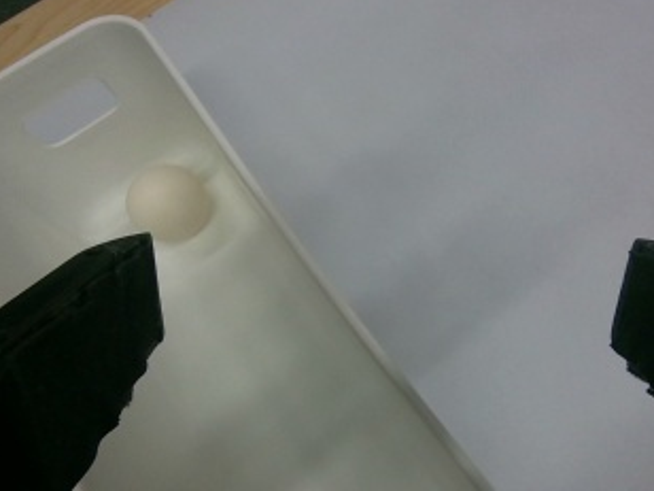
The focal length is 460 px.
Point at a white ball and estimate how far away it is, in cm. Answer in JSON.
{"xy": [166, 198], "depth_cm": 23.7}
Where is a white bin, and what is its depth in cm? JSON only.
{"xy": [272, 409], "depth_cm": 22.1}
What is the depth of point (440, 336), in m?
0.224
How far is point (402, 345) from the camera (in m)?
0.225
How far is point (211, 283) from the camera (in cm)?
24.4
